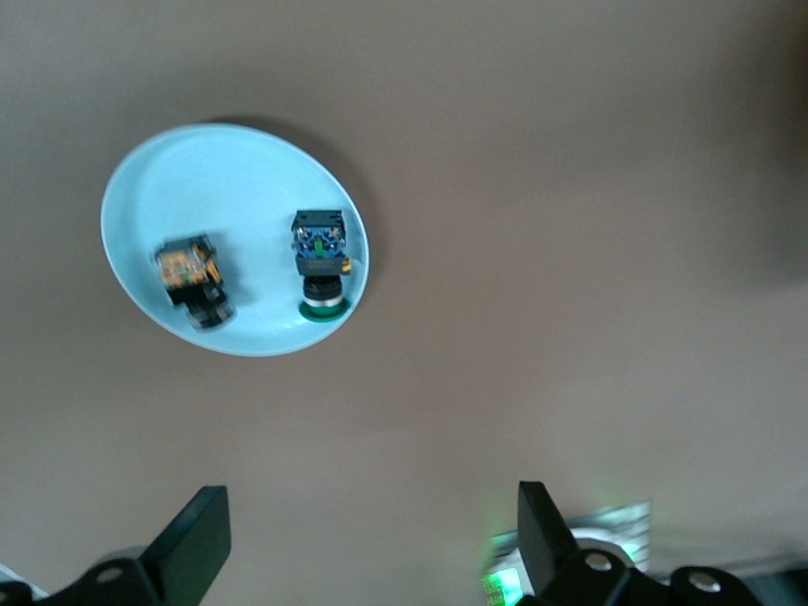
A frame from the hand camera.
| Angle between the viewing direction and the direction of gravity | 34 deg |
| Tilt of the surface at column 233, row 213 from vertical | 89 deg |
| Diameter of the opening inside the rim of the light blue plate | 17.7 cm |
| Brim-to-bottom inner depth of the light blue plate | 1.8 cm |
